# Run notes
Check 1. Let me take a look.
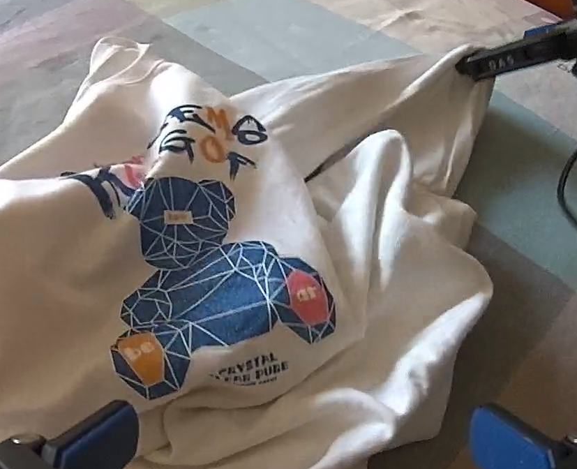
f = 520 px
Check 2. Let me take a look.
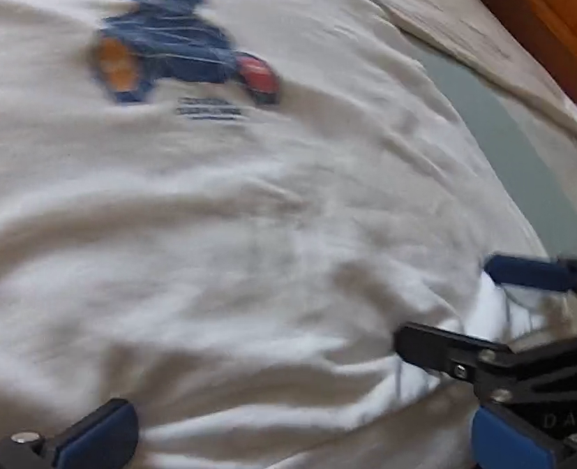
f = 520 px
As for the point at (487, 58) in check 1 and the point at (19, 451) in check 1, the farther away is the point at (487, 58) in check 1.
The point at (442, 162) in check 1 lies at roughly three hundred fifty-five millimetres from the camera.
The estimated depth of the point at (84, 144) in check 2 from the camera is one hundred ninety-four millimetres.
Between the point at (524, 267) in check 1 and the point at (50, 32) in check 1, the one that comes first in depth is the point at (524, 267) in check 1.
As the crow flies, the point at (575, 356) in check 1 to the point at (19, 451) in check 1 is three hundred nine millimetres.
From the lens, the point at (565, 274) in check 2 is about two hundred sixty-four millimetres away.
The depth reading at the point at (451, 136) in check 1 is three hundred seventy millimetres.
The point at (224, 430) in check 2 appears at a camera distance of one hundred fifty-six millimetres.
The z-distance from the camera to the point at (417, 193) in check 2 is two hundred ninety-nine millimetres.
